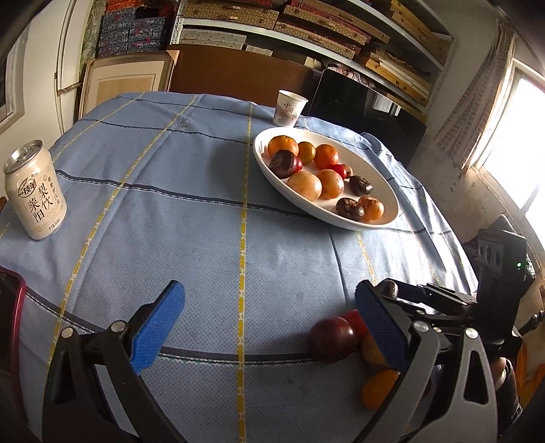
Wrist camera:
(1) camera to the red-purple fruit at [332, 339] distance pls
(Unit: cm)
Solution: 14 cm
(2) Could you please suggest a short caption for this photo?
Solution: Robot gripper over a cloth-covered table
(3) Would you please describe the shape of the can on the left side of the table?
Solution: The can is cylindrical.
(4) Camera distance of the surface at [310, 378] (cm)?
Solution: 13 cm
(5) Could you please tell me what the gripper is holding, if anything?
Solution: The gripper doesn't appear to be holding anything, though some fruit lies by its right finger.
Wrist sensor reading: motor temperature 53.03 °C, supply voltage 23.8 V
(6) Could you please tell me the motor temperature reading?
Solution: 53.03 °C
